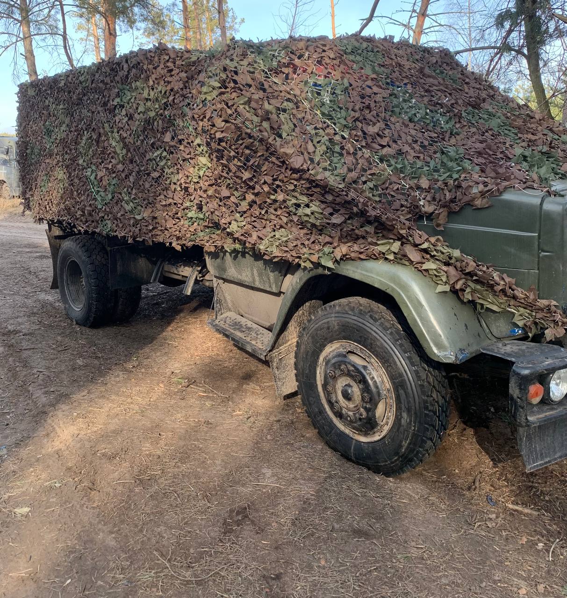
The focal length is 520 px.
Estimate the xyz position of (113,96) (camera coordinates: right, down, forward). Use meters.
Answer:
(-1.44, -1.72, 4.46)

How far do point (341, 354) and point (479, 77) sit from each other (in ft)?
9.37

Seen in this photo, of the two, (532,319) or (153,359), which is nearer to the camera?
(532,319)

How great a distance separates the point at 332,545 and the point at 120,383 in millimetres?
2532

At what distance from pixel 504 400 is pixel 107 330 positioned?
4156 millimetres

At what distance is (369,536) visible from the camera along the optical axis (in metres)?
2.51

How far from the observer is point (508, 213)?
258 cm

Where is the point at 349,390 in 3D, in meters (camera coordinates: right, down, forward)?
(0.37, 0.51, 2.96)

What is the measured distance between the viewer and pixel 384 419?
285 cm

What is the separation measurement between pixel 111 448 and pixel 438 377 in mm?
2044

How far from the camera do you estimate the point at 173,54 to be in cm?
384

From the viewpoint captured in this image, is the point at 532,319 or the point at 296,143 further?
the point at 296,143

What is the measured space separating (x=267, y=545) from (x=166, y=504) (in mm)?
617

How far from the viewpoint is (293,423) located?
3637mm

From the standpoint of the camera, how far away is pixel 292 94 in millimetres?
3254

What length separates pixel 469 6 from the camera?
955 centimetres

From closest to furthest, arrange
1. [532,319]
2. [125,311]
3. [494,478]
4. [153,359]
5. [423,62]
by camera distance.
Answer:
1. [532,319]
2. [494,478]
3. [423,62]
4. [153,359]
5. [125,311]

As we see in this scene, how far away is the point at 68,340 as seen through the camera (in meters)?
5.52

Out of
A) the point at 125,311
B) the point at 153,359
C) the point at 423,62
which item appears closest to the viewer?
the point at 423,62

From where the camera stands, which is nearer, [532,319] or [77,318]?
[532,319]

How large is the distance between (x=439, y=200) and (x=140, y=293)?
4.13 meters

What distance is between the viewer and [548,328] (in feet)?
8.14

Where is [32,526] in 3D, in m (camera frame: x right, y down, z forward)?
(-1.24, 1.13, 2.60)
